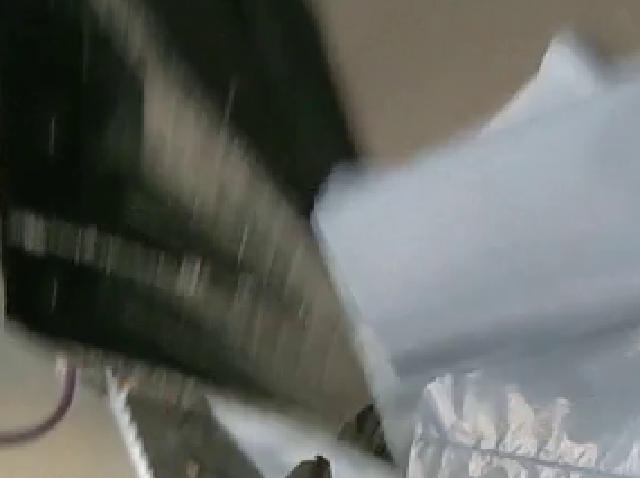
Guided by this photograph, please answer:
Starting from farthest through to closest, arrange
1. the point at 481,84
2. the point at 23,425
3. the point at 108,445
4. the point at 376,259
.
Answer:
the point at 23,425, the point at 108,445, the point at 481,84, the point at 376,259

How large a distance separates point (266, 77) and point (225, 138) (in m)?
0.013

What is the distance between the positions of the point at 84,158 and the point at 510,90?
0.870ft

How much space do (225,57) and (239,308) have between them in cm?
3.9

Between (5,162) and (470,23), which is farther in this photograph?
(470,23)

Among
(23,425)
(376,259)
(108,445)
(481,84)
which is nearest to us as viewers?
(376,259)

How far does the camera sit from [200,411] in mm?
490

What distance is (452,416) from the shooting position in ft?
0.450

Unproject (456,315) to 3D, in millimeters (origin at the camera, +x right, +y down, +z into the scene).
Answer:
(21, 12, 134)

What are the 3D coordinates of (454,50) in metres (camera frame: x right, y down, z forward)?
(0.061, -0.084, 0.405)

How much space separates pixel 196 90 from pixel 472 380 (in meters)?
0.061

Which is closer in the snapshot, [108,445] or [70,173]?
[70,173]

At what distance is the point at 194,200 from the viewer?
5.49 inches

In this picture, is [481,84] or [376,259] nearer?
[376,259]

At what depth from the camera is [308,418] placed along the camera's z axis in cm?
14.5

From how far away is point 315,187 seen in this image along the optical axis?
132 millimetres

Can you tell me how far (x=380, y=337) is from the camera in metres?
0.131

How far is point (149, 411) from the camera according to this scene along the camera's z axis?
0.526 m

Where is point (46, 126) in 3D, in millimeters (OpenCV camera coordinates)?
(-41, -16, 142)

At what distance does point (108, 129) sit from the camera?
14.4 cm

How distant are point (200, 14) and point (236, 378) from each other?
58mm

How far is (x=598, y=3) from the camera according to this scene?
0.356 metres
